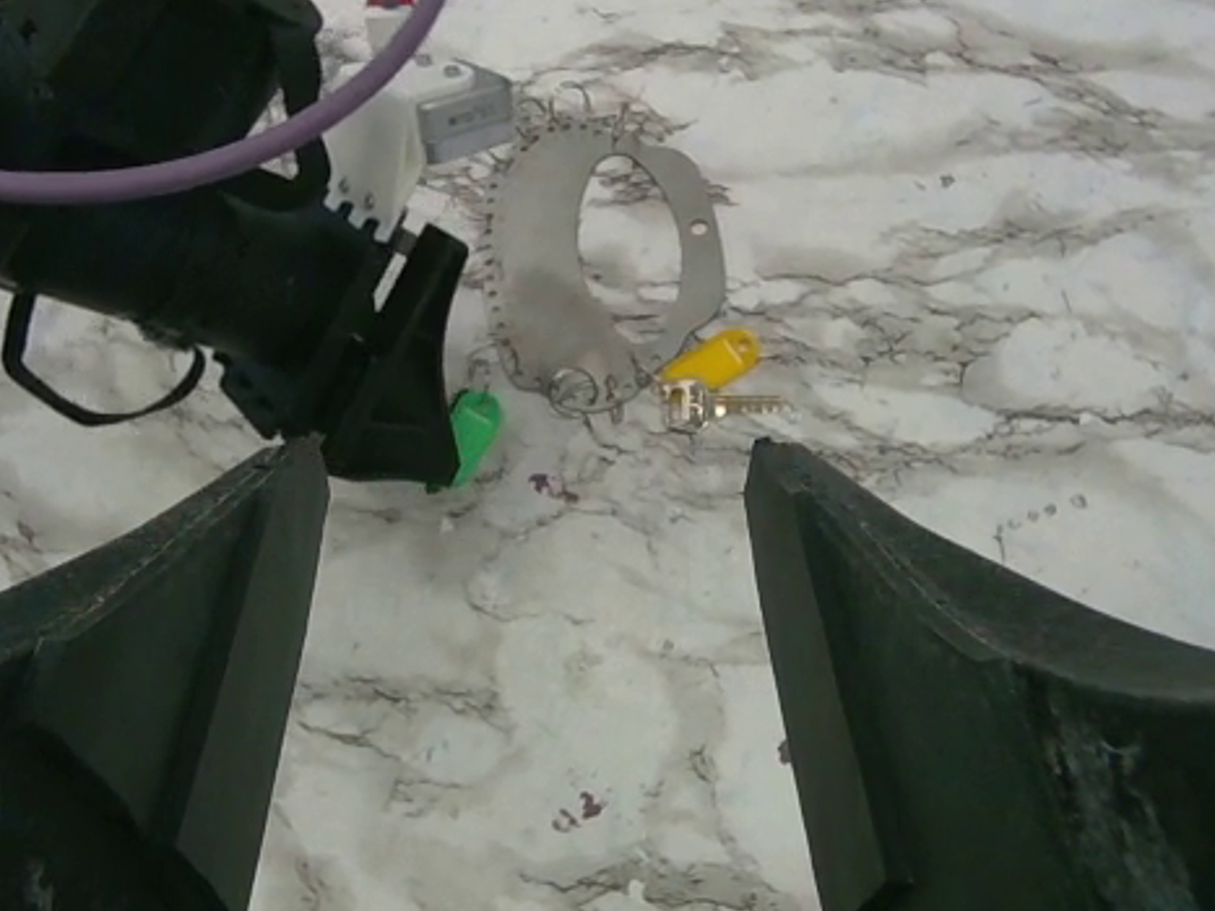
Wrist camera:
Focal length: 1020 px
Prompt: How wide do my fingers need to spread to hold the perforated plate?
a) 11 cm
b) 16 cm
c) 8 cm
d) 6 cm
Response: a

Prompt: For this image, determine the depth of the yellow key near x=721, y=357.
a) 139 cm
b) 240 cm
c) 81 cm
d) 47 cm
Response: d

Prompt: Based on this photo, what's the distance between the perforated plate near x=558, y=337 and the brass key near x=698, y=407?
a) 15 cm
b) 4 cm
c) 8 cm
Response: c

